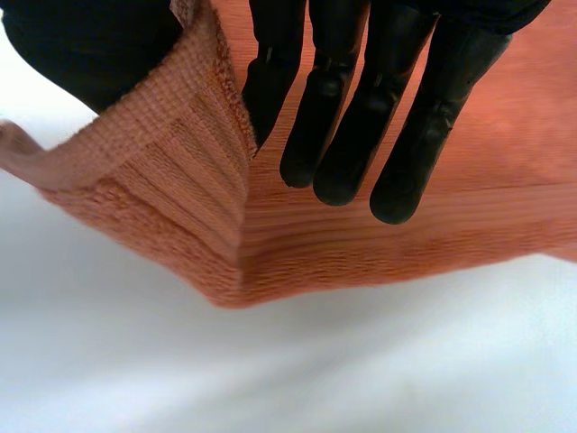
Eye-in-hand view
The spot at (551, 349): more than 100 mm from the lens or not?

yes

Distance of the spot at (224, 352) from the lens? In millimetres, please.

174 mm

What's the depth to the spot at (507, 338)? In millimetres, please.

214 mm

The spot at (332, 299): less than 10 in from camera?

yes

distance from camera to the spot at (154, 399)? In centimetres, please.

16.4 cm

